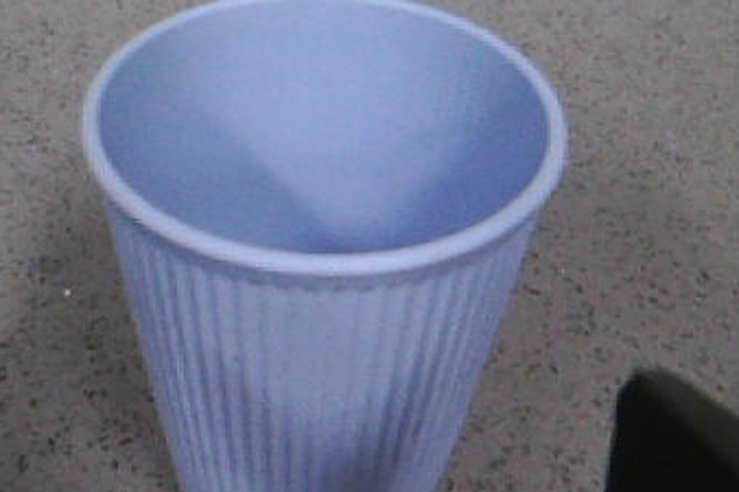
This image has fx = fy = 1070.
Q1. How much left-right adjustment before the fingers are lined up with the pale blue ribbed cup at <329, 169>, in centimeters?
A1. Right: 1.1 centimeters

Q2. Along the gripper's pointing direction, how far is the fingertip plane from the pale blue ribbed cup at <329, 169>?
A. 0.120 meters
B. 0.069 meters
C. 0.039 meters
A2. A.

